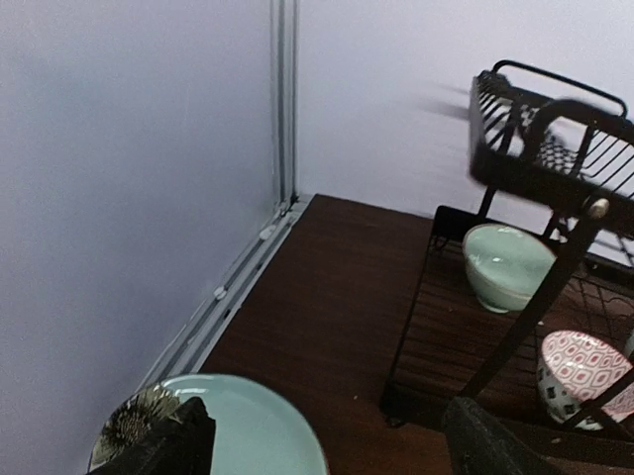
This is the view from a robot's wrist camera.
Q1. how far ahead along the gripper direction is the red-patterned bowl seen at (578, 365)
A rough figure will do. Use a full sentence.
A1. Measured along the approach axis, the fingertips are short of the red-patterned bowl seen at (578, 365) by 112 millimeters.

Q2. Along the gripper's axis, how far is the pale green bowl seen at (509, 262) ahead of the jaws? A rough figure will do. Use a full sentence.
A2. Only counting the approach direction, the pale green bowl seen at (509, 262) is forward of the fingertip plane by 241 millimeters.

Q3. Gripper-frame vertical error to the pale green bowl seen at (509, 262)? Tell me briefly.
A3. You'd move 72 millimeters down.

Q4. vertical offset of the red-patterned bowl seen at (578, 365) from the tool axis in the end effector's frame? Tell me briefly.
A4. Move 116 millimeters down.

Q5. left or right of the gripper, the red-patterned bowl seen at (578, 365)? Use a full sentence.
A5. Relative to my fingers, the red-patterned bowl seen at (578, 365) is on my right.

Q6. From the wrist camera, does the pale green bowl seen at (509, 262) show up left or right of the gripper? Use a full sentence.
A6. In this image, the pale green bowl seen at (509, 262) sits on the gripper's right.

